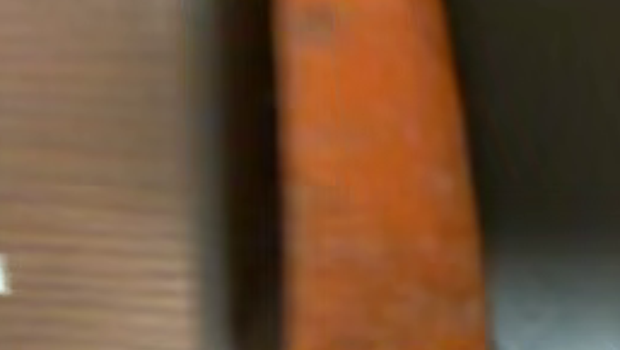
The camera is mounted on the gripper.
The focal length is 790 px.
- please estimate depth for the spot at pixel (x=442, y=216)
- around 10.3 centimeters
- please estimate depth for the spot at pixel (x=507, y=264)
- around 12.0 centimeters
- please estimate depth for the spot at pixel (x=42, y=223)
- around 14.7 centimeters
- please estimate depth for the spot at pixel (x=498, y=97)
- around 11.8 centimeters
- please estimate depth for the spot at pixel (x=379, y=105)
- around 10.2 centimeters
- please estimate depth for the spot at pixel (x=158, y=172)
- around 13.9 centimeters
